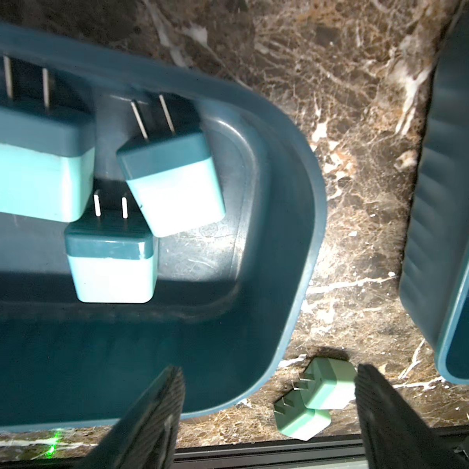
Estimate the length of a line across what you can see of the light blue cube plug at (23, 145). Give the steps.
Physical size: about 4.8 cm
Opposite edges: (13, 214), (31, 99)
Size in the image = sqrt((31 - 13)^2 + (214 - 99)^2) = 116 px
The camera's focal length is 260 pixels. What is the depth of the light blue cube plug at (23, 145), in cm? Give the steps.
Distance = focal length * physical size / size in the image = 260 * 4.8 / 116 = 10.8 cm
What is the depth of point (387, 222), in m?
0.195
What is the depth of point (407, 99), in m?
0.156
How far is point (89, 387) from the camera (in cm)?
14.8
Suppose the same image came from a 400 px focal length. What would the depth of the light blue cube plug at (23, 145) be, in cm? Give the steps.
Distance = focal length * physical size / size in the image = 400 * 4.8 / 116 = 16.6 cm
